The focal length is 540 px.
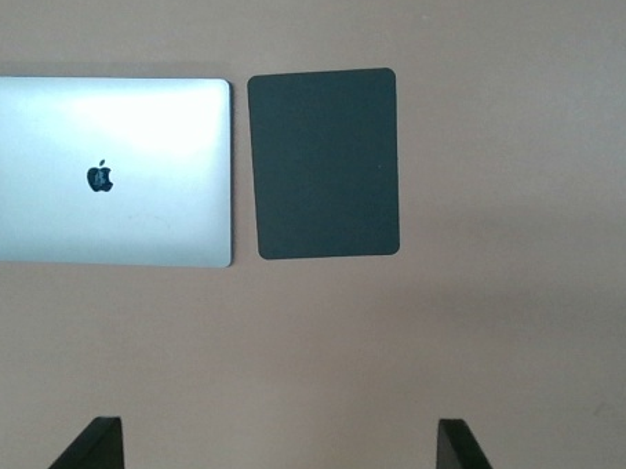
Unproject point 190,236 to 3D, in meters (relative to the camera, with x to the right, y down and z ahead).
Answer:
(-0.142, 0.003, 0.620)

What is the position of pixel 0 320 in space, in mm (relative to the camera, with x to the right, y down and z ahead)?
(-385, 106, 652)

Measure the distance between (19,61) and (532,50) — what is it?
22.44 inches

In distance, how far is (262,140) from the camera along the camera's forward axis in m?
0.604

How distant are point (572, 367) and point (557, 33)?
1.265 feet

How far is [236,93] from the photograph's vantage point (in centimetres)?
59.8

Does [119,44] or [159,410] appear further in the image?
[159,410]

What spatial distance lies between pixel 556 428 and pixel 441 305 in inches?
8.49

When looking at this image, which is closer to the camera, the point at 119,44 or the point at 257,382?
the point at 119,44

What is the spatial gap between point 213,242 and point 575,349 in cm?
45.0

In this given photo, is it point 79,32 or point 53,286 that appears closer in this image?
point 79,32

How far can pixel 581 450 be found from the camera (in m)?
0.655

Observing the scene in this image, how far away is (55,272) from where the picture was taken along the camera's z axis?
0.640m

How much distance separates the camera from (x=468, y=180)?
0.606 metres

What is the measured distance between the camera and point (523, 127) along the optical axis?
1.952 ft

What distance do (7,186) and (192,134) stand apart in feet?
0.754

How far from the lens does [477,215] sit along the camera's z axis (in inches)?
24.12

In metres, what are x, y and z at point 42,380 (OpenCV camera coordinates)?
(-0.340, 0.183, 0.664)

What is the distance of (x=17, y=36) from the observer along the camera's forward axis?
0.598 m

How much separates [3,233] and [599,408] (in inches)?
29.54

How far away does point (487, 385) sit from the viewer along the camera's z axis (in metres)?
0.645
